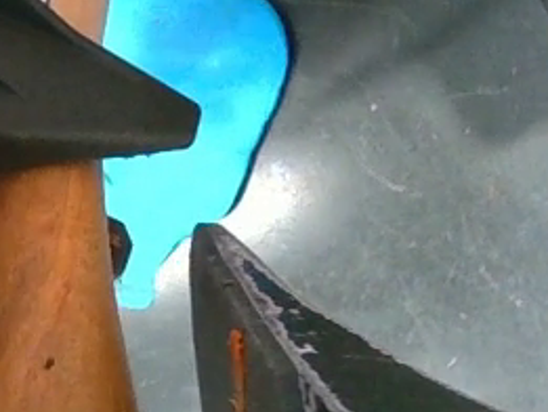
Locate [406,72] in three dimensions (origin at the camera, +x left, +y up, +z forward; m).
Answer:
(-0.031, 0.033, 0.231)

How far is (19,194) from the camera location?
0.460ft

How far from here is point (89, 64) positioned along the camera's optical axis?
15.9 cm

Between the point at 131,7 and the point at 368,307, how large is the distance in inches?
4.51

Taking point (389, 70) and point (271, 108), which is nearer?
point (389, 70)

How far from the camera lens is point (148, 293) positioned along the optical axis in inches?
12.41

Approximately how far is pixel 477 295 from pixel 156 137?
107 millimetres

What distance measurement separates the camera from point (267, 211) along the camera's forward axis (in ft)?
0.890

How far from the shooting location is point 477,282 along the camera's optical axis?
0.236 meters

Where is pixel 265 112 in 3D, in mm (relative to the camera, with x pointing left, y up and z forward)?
(3, 27, 260)

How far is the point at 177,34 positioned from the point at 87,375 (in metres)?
0.166

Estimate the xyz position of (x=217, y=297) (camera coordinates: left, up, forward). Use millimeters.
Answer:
(8, -12, 125)

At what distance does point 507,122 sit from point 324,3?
0.056m

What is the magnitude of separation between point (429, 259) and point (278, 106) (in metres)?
0.058

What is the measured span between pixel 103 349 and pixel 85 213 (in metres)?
0.026

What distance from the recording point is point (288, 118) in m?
0.258

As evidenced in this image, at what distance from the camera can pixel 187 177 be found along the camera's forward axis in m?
0.286

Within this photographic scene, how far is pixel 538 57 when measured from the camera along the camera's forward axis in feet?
0.691

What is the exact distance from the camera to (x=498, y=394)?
0.240m
